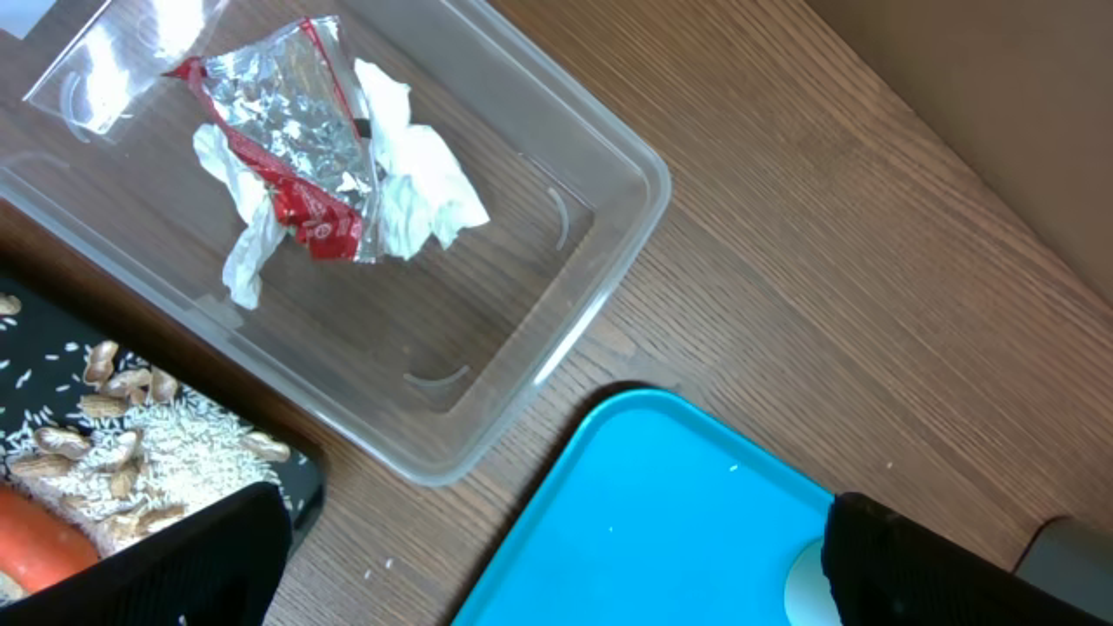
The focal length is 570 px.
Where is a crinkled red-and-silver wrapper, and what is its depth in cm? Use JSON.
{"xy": [275, 89], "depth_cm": 27.2}
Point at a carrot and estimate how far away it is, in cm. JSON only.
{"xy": [47, 550], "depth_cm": 28.6}
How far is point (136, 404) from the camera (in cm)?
31.2
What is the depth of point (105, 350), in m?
0.308
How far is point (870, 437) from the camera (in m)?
0.391
